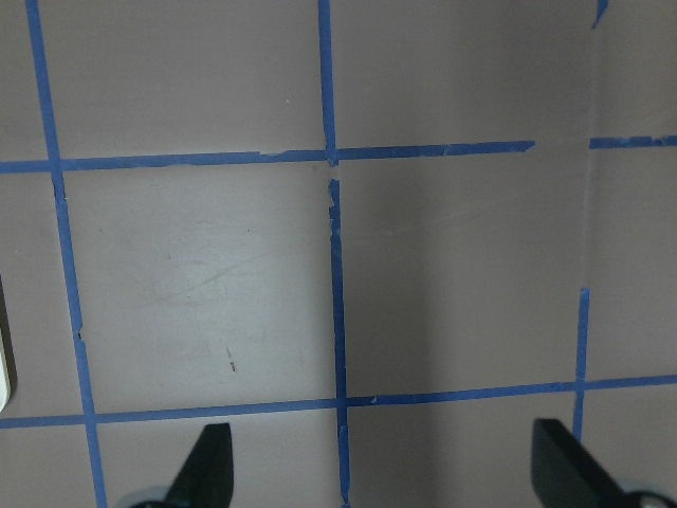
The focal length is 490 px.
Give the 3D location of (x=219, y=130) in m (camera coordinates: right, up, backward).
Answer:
(-0.106, 0.109, -0.428)

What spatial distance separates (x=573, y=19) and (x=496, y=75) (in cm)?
8.2

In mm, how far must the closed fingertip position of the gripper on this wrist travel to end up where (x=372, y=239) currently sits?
303

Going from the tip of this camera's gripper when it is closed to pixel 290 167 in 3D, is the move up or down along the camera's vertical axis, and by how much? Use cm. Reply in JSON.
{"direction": "up", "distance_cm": 13.6}

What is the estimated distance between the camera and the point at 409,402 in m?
0.487

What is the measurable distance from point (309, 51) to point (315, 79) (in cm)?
2.4

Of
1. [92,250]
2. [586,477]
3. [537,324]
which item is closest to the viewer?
[586,477]

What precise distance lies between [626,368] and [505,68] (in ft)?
1.052

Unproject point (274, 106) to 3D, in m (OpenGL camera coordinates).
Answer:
(-0.058, 0.130, -0.427)

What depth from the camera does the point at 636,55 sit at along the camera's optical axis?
0.438m

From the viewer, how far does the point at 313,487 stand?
1.633 feet

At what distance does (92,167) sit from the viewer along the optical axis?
0.427 meters

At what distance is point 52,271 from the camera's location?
0.441 m

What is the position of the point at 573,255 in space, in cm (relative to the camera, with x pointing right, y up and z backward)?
(22.2, 0.0, -46.9)

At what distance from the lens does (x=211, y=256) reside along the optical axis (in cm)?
44.8

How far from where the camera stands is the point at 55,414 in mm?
467

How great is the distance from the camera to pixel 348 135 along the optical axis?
0.436m

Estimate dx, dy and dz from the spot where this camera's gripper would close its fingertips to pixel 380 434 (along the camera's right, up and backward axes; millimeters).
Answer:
(26, -121, -331)

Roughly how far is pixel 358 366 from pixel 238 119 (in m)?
0.255

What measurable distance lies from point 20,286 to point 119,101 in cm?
19.0

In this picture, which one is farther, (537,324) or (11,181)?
(537,324)

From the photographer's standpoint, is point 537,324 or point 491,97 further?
point 537,324

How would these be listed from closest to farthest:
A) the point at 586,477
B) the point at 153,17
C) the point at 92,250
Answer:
the point at 586,477, the point at 153,17, the point at 92,250

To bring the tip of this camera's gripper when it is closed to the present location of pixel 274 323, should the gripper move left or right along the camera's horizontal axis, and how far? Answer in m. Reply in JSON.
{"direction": "left", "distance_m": 0.076}

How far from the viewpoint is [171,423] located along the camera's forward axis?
1.561 ft

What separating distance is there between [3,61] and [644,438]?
2.307 ft

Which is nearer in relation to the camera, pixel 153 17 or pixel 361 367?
pixel 153 17
